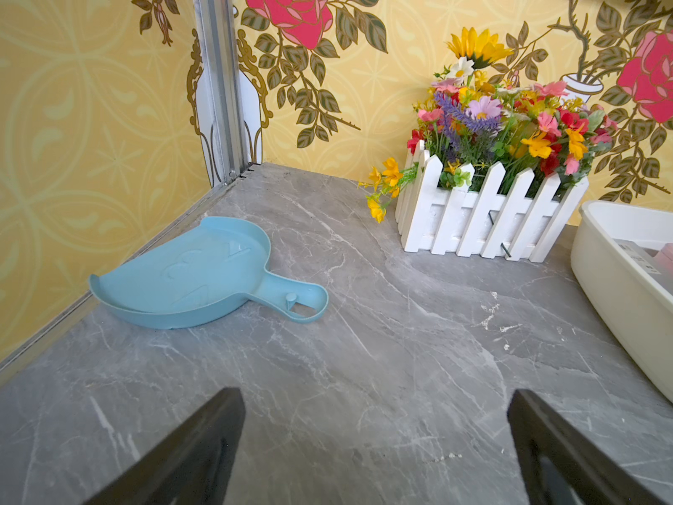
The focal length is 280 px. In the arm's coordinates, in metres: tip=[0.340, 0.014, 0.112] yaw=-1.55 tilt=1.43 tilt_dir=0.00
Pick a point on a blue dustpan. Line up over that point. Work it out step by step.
Blue dustpan: pixel (176, 288)
Spot straight below the gripper: below the image
Error right in the image ≈ -0.166 m
Error up in the image ≈ 0.144 m
Image right, in the arm's axes = (cos(yaw), sin(yaw)) = (cos(-1.55), sin(-1.55)) = (0.021, -1.000)
Image up, in the arm's axes = (-sin(yaw), cos(yaw)) = (1.000, 0.021)
Move = error right * image right + error up * image up = -0.166 * (0.021, -1.000) + 0.144 * (1.000, 0.021) = (0.141, 0.169) m
Target = tip + move = (0.340, 0.014) + (0.141, 0.169) = (0.481, 0.183) m
Distance to move = sqrt(0.141^2 + 0.169^2) = 0.220 m
Lined up to begin with (within 0.02 m)? 0.220 >= 0.02, so no
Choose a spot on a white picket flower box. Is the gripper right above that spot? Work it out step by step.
White picket flower box: pixel (459, 221)
Spot straight below the gripper: below the image
Error right in the image ≈ 0.121 m
Error up in the image ≈ 0.252 m
Image right, in the arm's axes = (cos(yaw), sin(yaw)) = (cos(-1.55), sin(-1.55)) = (0.021, -1.000)
Image up, in the arm's axes = (-sin(yaw), cos(yaw)) = (1.000, 0.021)
Move = error right * image right + error up * image up = 0.121 * (0.021, -1.000) + 0.252 * (1.000, 0.021) = (0.255, -0.116) m
Target = tip + move = (0.340, 0.014) + (0.255, -0.116) = (0.595, -0.102) m
Distance to move = sqrt(0.255^2 + (-0.116)^2) = 0.280 m
Lined up (within 0.02 m)? 0.280 >= 0.02, so no
